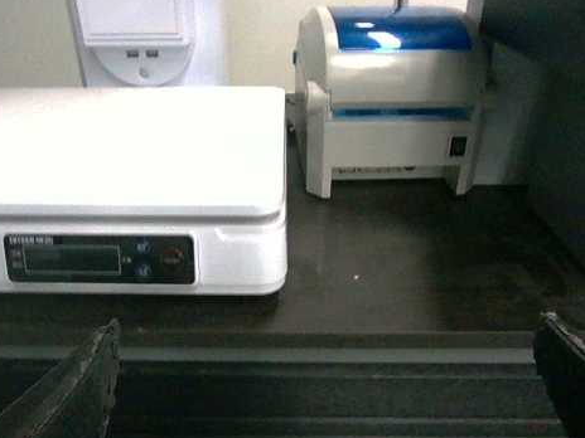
(1) What's the 3D distance the dark checkout @ (416, 277) to the white printer @ (391, 102)? Use inches. Just the number.
Solution: 6.7
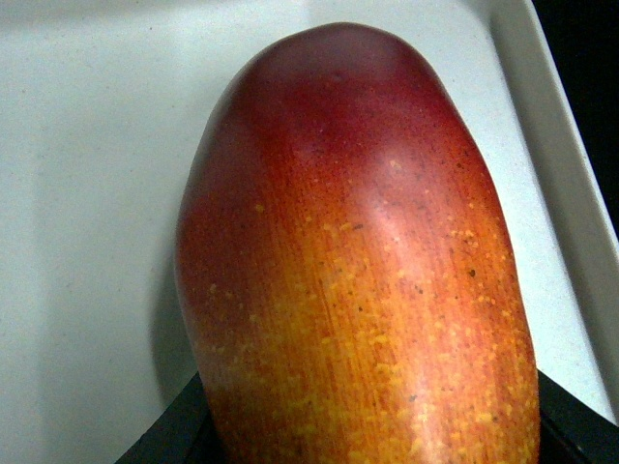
(2) What's the 3D distance the smooth oval dark red mango @ (352, 262) to the spot at (16, 416)? Use inches. Just the number.
Solution: 4.1
